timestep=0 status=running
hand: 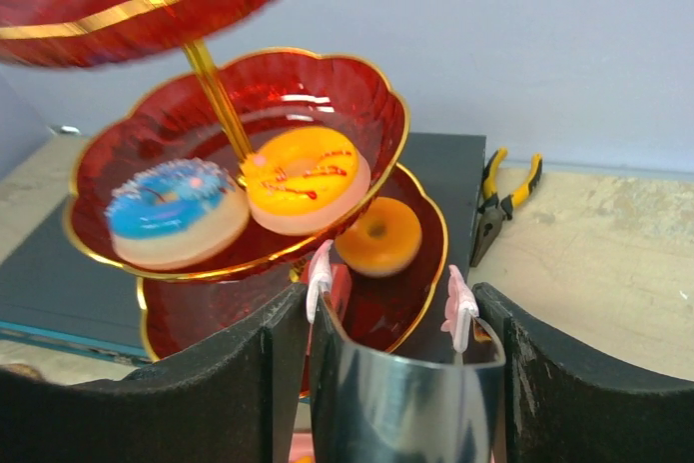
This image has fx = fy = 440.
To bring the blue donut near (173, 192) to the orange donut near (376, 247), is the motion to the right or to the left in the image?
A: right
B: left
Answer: A
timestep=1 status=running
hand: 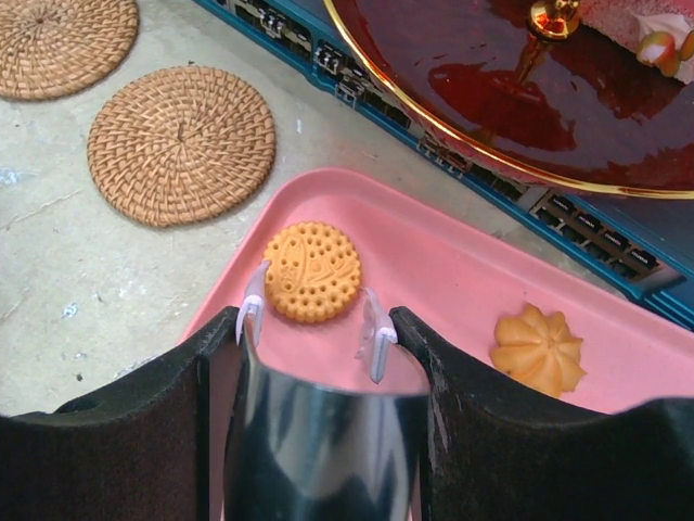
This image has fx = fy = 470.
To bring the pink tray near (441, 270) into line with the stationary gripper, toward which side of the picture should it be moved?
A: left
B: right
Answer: A
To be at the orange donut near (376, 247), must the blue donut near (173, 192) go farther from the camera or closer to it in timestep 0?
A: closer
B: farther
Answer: B
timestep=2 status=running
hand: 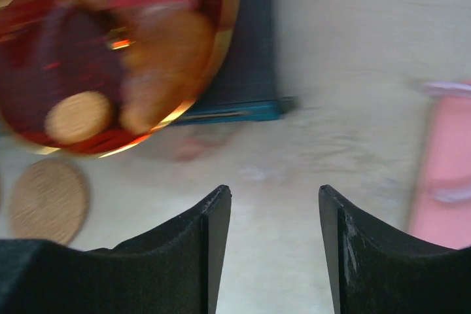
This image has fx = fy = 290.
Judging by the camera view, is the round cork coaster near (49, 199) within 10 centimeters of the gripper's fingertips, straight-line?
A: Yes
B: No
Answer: B
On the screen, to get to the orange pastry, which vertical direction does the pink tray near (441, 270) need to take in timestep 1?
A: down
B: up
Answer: A
